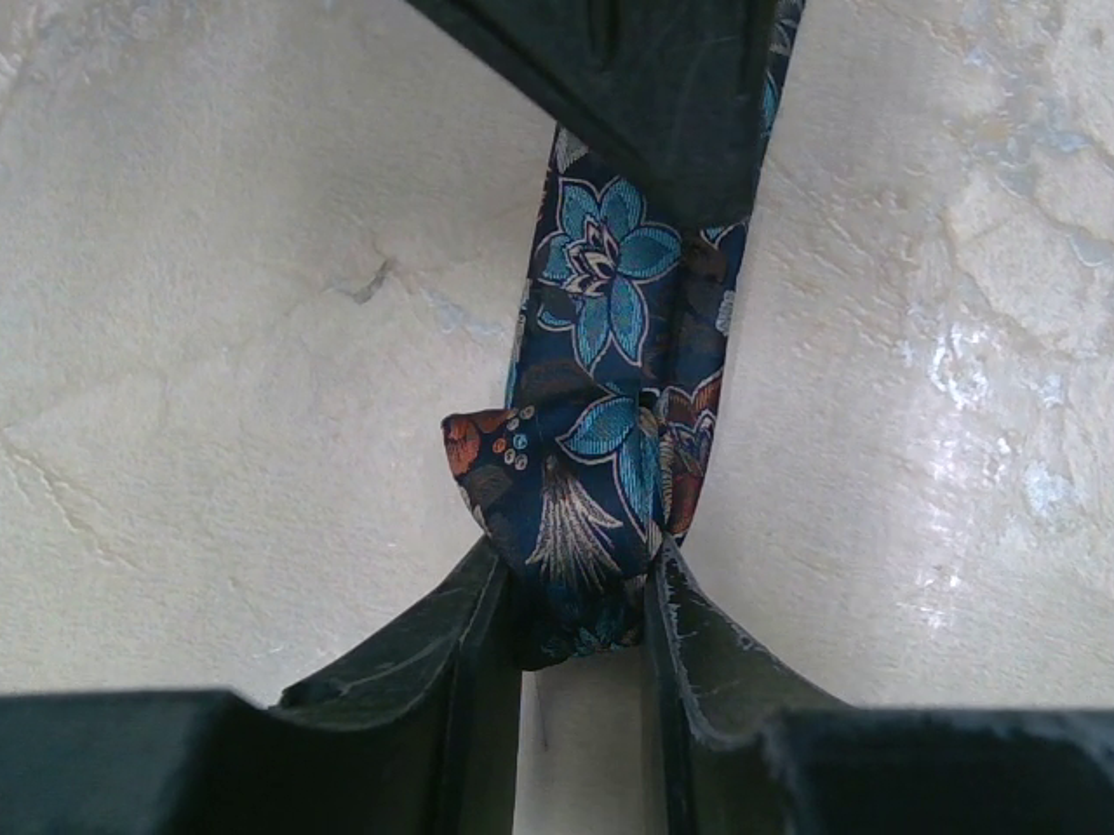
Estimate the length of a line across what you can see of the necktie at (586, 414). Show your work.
Physical size ~ 4.4 cm
Edges: (507, 384), (707, 462)
Apparent size = sqrt((707 - 507)**2 + (462 - 384)**2) = 215 px
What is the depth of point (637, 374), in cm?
14.7
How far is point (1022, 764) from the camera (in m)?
0.032
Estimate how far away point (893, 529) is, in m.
0.154
